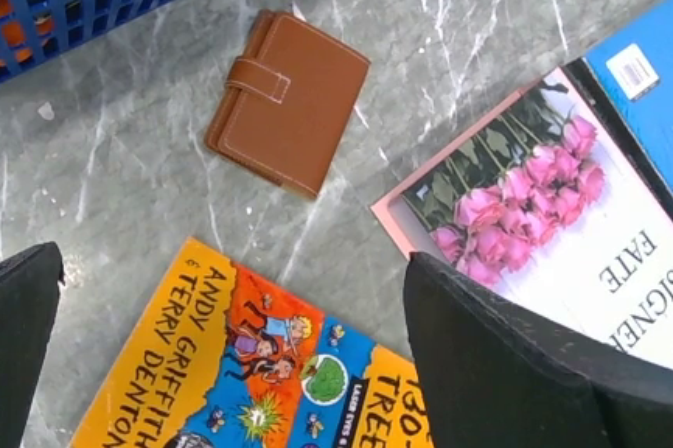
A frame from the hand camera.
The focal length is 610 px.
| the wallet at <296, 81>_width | 8.1 cm |
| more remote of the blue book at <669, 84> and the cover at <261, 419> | the blue book |
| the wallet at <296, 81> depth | 38.4 cm |
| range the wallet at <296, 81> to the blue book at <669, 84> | 28.9 cm |
